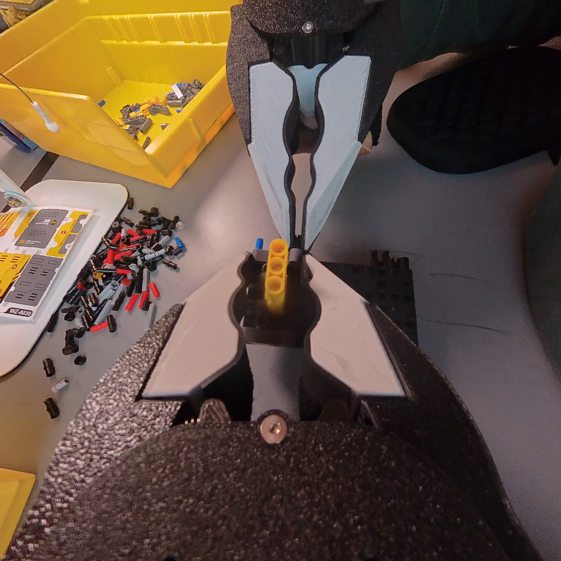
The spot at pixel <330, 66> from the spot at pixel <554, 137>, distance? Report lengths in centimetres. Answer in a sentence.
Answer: Measured point to point, the spot at pixel <330, 66> and the spot at pixel <554, 137> are 22 centimetres apart.
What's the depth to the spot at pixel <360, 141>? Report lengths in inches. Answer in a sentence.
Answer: In this image, the depth of the spot at pixel <360, 141> is roughly 5 inches.
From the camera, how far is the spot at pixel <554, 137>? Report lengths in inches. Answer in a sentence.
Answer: Seen from the camera, the spot at pixel <554, 137> lies at a depth of 8 inches.
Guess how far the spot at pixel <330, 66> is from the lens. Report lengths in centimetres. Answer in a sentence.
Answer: From the lens, the spot at pixel <330, 66> is about 12 centimetres away.
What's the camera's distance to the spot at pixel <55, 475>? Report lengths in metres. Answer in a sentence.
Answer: The spot at pixel <55, 475> has a depth from the camera of 0.05 metres.
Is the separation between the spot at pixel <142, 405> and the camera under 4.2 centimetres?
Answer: no
